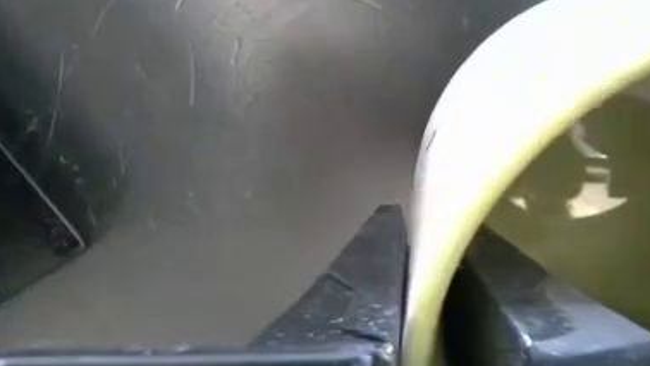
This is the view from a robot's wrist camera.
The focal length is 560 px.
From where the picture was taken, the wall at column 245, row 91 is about 16.6 cm away.
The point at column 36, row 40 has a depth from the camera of 17.8 cm.
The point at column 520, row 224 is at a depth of 13.1 cm.
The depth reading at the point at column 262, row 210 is 17.5 cm.
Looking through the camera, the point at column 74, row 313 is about 20.2 cm away.
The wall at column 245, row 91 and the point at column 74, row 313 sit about 10.1 cm from each other.
